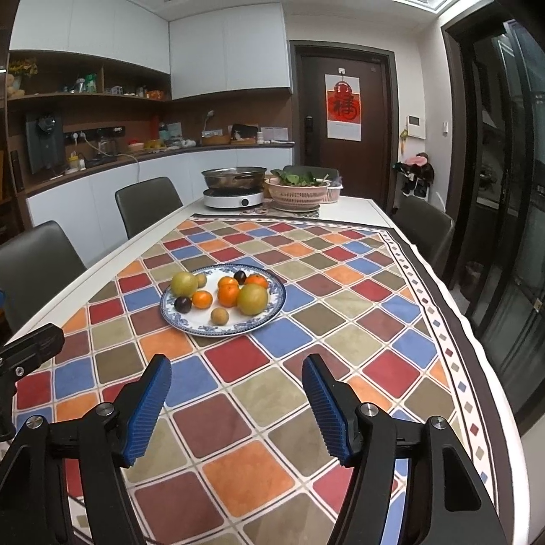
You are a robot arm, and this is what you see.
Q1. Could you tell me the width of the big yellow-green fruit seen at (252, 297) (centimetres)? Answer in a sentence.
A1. The width of the big yellow-green fruit seen at (252, 297) is 4.8 cm.

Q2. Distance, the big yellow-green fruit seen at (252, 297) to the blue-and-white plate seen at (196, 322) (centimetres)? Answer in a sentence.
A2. The direct distance between the big yellow-green fruit seen at (252, 297) and the blue-and-white plate seen at (196, 322) works out to 9.6 cm.

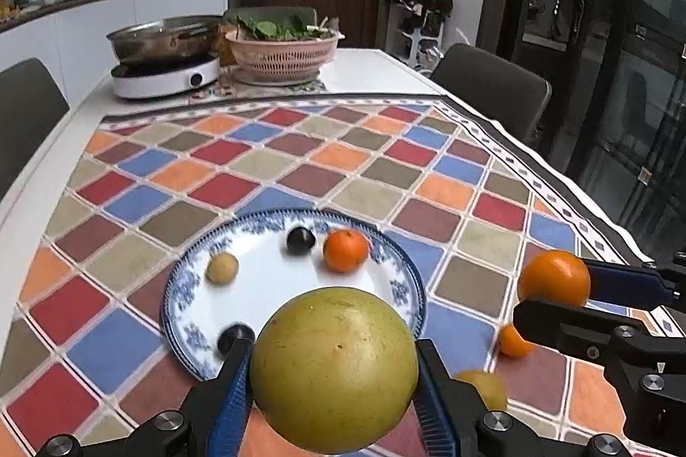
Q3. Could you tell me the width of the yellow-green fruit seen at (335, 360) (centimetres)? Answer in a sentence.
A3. The width of the yellow-green fruit seen at (335, 360) is 4.5 cm.

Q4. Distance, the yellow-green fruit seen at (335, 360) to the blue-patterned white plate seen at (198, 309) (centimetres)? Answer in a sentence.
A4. The direct distance between the yellow-green fruit seen at (335, 360) and the blue-patterned white plate seen at (198, 309) works out to 23.9 cm.

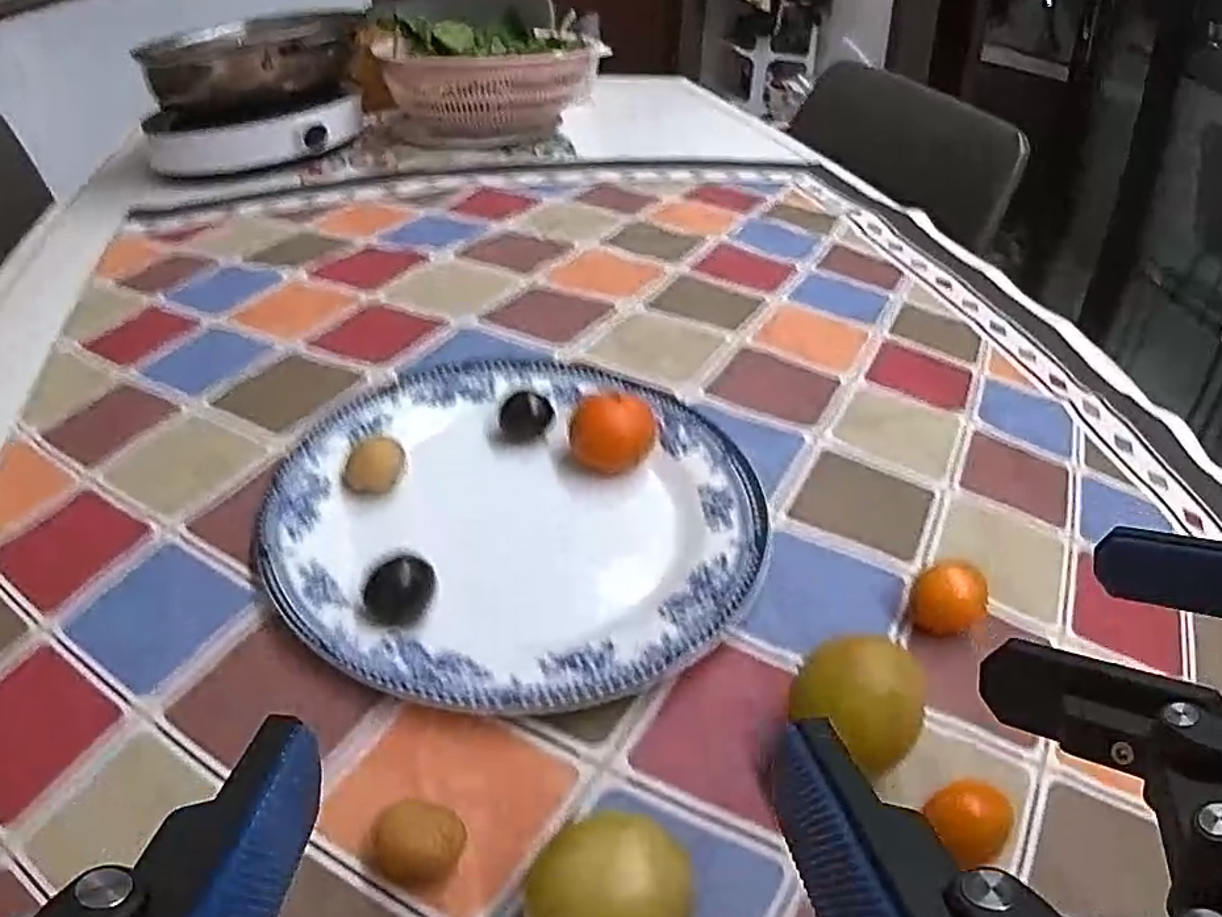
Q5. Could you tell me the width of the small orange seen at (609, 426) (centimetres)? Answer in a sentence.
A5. The width of the small orange seen at (609, 426) is 4.0 cm.

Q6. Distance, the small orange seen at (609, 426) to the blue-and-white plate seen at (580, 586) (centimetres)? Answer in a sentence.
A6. The direct distance between the small orange seen at (609, 426) and the blue-and-white plate seen at (580, 586) works out to 8.0 cm.

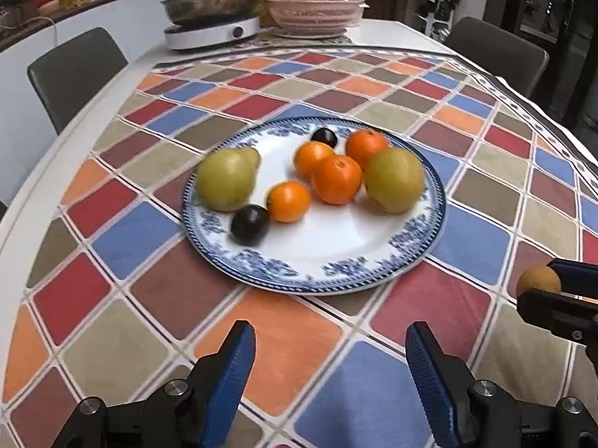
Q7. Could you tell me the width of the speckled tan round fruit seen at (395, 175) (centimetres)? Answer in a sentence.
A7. The width of the speckled tan round fruit seen at (395, 175) is 4.6 cm.

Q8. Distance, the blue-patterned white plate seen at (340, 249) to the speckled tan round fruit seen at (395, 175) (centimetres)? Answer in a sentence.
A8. The direct distance between the blue-patterned white plate seen at (340, 249) and the speckled tan round fruit seen at (395, 175) works out to 6.6 cm.

